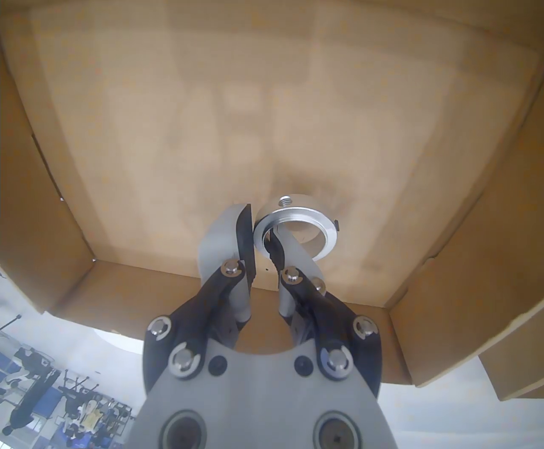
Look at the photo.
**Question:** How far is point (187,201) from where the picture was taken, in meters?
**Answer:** 0.151 m

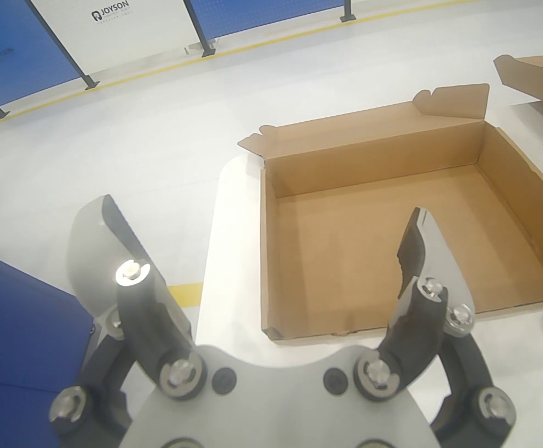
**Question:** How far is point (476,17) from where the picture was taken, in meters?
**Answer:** 1.973 m

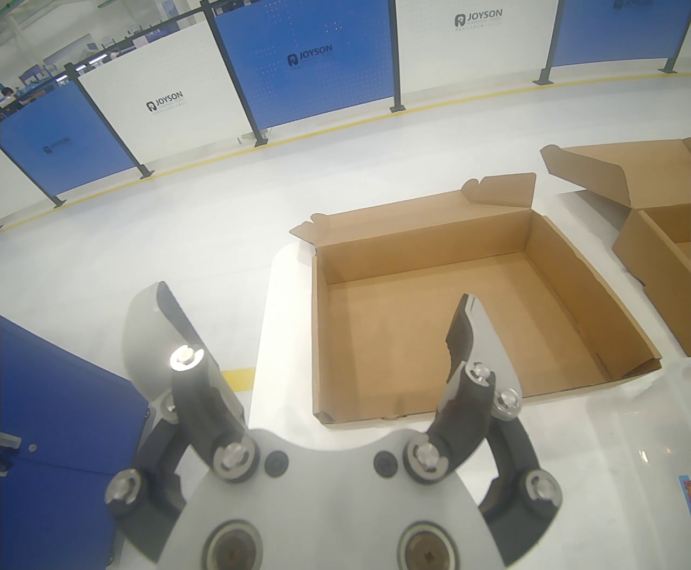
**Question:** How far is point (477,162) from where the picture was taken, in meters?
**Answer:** 1.822 m

